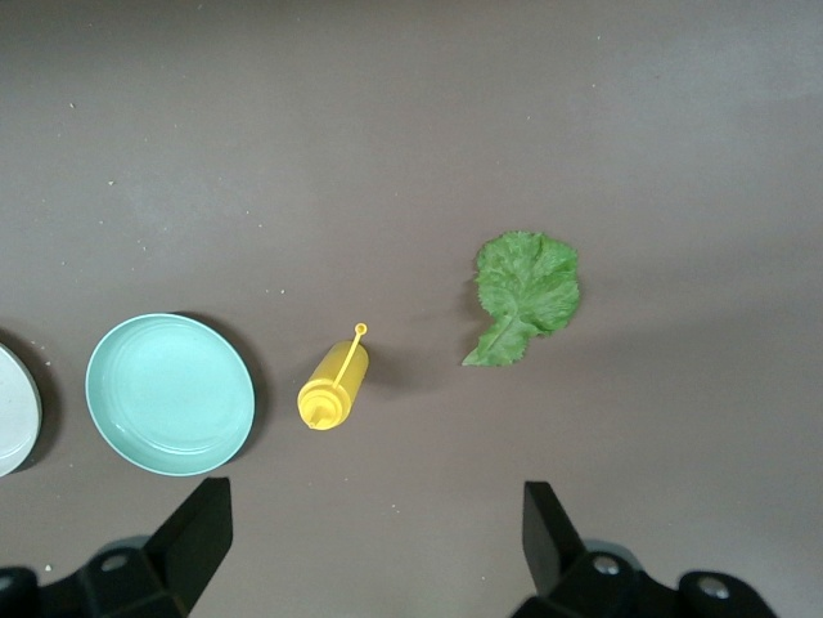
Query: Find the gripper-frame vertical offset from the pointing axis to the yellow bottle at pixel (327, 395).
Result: Down 4.4 cm
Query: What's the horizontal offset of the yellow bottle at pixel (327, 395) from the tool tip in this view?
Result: Left 6.2 cm
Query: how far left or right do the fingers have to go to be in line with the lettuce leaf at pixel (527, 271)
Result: Right 13.9 cm
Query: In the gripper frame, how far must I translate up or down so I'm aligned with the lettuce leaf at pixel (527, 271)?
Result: Up 5.9 cm
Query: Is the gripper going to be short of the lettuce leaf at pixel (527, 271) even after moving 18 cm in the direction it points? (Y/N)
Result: Y
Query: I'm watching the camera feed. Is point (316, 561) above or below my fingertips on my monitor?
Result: Below
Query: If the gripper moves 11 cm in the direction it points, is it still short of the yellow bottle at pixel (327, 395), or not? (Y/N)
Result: Y
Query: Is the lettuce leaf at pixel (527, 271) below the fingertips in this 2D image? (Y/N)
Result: N
